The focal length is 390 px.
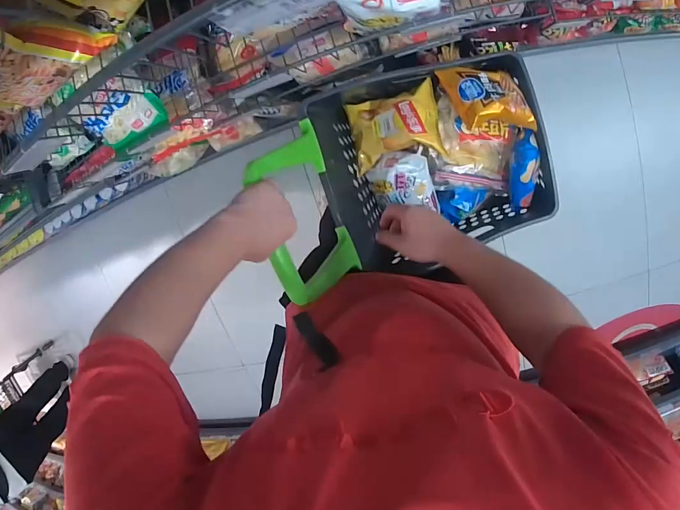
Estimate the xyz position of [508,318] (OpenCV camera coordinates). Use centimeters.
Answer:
(19.8, 7.6, 43.0)

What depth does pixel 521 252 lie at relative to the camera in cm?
125.1

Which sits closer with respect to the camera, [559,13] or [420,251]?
[420,251]

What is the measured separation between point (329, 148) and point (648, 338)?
149.9 cm

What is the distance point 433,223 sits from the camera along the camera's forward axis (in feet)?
1.739

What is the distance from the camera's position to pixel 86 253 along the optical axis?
1526 millimetres

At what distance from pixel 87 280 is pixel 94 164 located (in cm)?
115.1

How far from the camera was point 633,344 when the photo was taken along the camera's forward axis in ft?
4.092

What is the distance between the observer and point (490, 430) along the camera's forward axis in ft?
0.805

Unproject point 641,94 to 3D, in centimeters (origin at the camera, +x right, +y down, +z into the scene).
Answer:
(104.9, -58.2, 99.4)

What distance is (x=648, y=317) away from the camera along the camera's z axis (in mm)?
1254

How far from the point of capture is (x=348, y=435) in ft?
0.844

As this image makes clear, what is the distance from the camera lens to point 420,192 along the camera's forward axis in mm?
825

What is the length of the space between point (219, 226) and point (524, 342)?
0.362 metres

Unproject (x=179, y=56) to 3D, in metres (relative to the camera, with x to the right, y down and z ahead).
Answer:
(-0.360, -0.423, 0.720)

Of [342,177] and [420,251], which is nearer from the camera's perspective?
[420,251]

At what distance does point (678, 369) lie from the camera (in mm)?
1084

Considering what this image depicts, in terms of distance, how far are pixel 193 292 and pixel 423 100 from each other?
0.590 metres

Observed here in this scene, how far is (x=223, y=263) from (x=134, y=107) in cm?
46.3

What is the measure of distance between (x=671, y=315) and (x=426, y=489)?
169.7 cm
